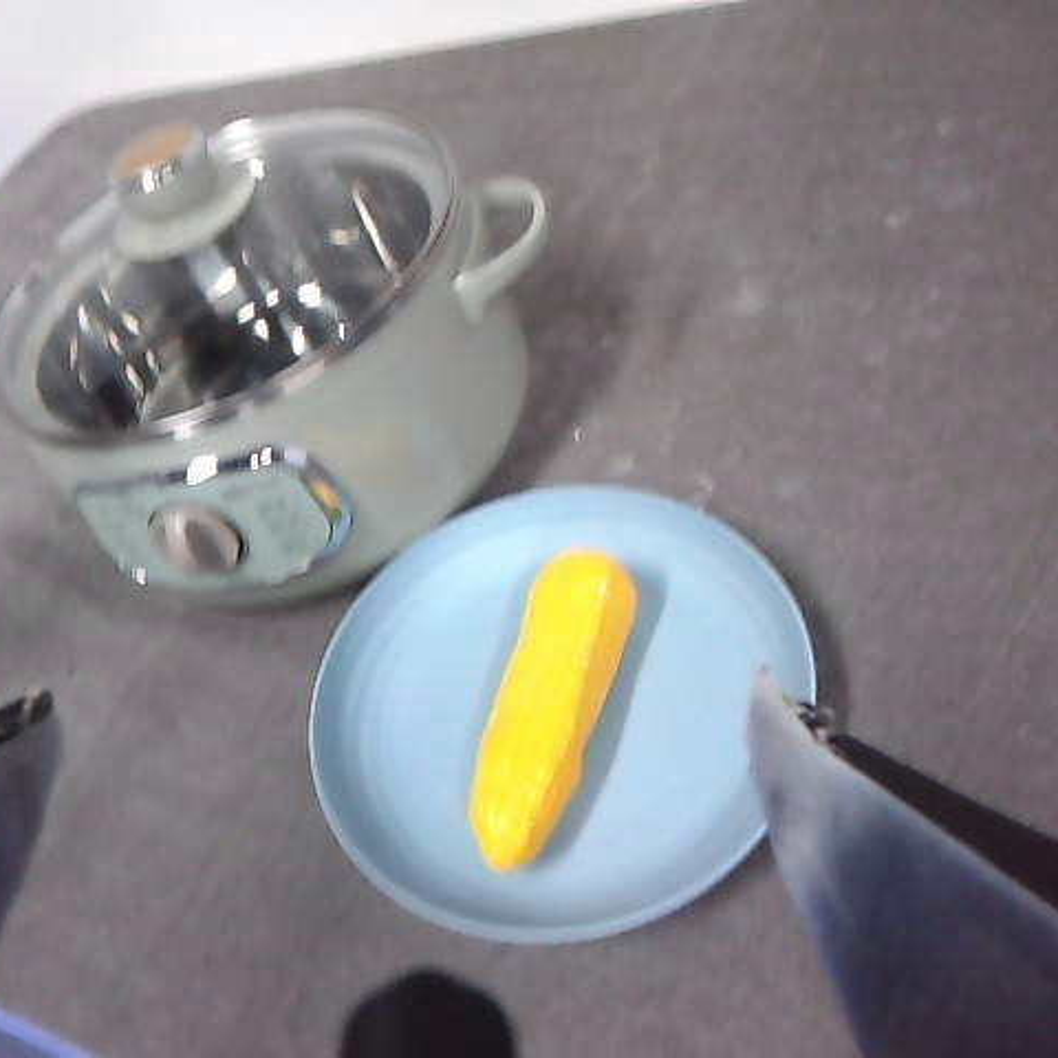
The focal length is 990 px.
A ruler laid along the corn seen at column 554, row 706 would read about 13.1 cm.
The corn seen at column 554, row 706 measures 3.9 cm across.
The plate seen at column 682, row 620 lies at a distance from the corn seen at column 554, row 706 of about 7.9 cm.
The camera sees the corn seen at column 554, row 706 at a depth of 36.9 cm.
